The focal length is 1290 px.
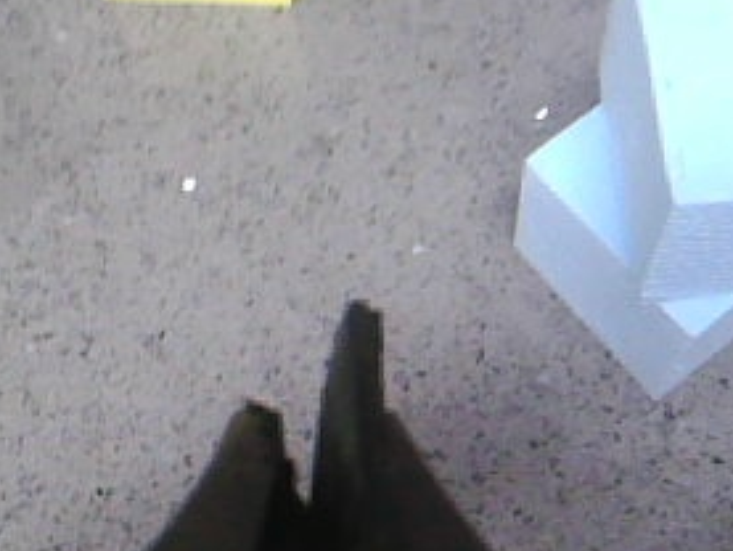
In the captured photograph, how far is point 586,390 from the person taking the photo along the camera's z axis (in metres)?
0.36

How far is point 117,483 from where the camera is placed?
359mm

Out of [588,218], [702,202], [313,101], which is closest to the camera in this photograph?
[702,202]

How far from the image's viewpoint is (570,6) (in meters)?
0.40

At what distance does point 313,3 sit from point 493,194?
0.09 m

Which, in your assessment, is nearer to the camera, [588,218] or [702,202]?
[702,202]

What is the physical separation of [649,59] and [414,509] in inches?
7.11

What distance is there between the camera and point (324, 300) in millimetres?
374

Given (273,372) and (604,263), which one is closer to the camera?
(604,263)

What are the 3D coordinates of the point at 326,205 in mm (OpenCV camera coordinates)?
(-12, -21, 384)

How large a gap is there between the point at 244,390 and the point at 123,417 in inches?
1.38

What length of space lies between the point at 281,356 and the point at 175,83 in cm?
9.5

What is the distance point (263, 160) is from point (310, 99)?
25 mm

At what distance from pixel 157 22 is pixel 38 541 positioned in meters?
0.16

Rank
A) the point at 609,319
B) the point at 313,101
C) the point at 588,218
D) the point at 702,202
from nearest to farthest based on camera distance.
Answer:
the point at 702,202 < the point at 588,218 < the point at 609,319 < the point at 313,101

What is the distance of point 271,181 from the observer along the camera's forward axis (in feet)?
1.27

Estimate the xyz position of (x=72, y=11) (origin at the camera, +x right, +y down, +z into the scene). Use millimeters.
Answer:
(-94, -85, 412)

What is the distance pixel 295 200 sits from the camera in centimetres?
38.4

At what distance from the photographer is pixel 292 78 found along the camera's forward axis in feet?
1.31

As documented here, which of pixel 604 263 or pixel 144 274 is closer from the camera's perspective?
pixel 604 263

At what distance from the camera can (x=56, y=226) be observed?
0.39m

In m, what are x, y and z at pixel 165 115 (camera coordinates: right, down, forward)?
(-0.062, -0.049, 0.397)

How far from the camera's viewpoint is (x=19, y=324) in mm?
377
